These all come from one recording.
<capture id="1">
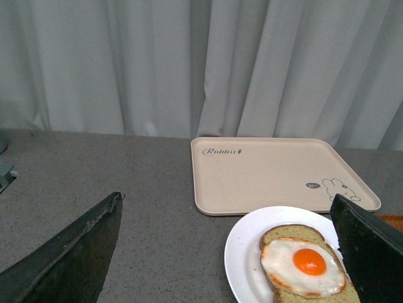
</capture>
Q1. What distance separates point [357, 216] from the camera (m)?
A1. 0.082

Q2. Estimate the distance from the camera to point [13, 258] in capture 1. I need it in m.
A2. 0.365

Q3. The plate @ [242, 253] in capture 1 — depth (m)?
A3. 0.375

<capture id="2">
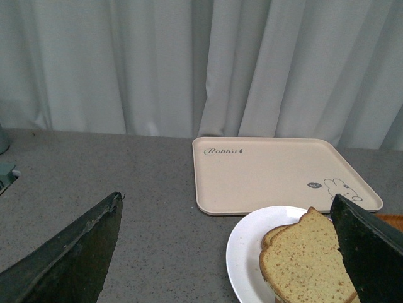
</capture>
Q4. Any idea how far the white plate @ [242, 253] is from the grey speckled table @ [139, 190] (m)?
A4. 0.239

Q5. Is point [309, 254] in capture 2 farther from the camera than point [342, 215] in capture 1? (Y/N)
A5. Y

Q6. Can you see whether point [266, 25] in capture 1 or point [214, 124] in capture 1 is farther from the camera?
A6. point [214, 124] in capture 1

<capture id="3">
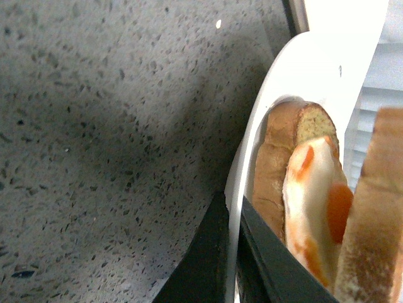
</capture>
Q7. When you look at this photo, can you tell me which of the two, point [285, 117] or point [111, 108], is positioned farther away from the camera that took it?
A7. point [285, 117]

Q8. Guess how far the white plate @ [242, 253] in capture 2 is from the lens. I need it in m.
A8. 0.374

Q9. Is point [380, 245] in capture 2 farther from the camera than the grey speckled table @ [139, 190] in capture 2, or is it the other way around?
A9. grey speckled table @ [139, 190] in capture 2

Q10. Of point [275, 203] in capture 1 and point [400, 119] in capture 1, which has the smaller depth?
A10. point [275, 203] in capture 1

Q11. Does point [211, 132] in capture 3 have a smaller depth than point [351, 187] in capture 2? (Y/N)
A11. Y

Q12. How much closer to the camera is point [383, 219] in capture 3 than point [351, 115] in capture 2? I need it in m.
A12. 0.568

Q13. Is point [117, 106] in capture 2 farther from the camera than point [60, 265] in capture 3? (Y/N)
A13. Y

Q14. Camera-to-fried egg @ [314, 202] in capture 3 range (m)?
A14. 0.126

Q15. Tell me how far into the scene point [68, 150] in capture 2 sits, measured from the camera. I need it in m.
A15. 0.612

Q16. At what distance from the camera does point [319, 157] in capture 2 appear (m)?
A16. 0.654

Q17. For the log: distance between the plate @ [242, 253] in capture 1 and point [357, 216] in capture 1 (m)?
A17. 0.319

